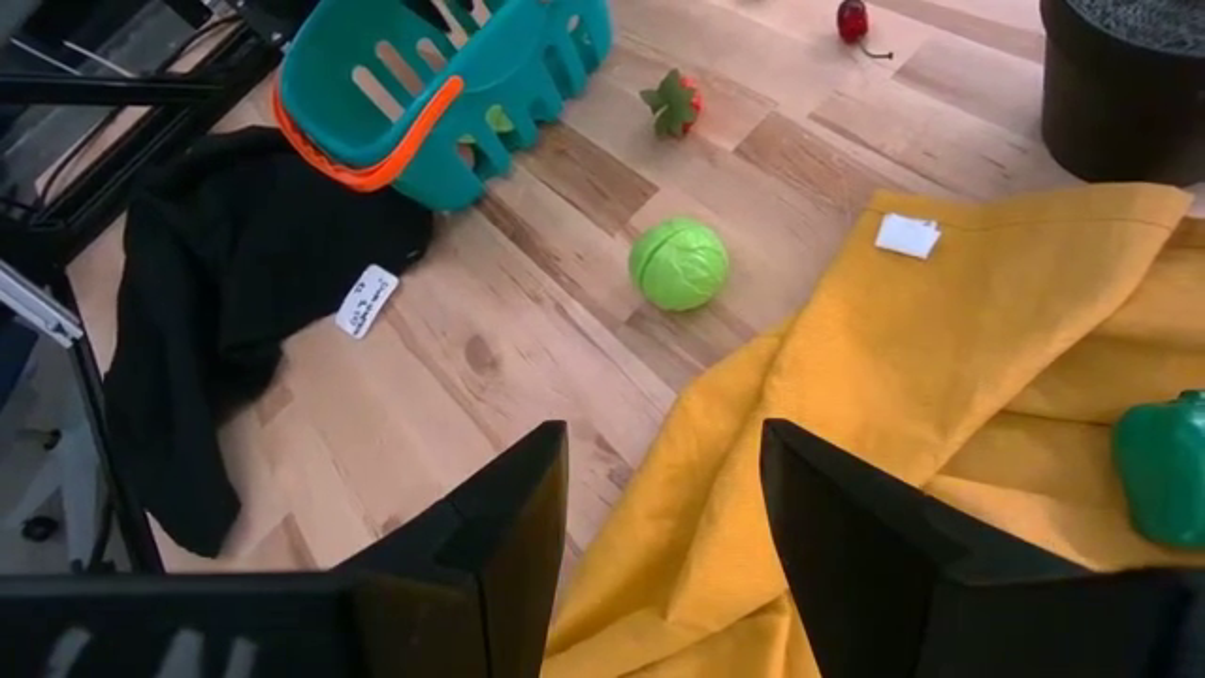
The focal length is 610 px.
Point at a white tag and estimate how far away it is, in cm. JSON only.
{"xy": [366, 300], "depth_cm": 42.8}
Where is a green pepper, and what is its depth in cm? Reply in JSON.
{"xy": [1160, 426], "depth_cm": 21.9}
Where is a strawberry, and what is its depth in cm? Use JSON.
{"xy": [674, 100], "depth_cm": 37.0}
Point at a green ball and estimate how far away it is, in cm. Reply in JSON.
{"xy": [680, 255], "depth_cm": 31.2}
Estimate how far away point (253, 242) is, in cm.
46.0
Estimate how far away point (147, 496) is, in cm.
40.5
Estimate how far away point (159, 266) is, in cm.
45.8
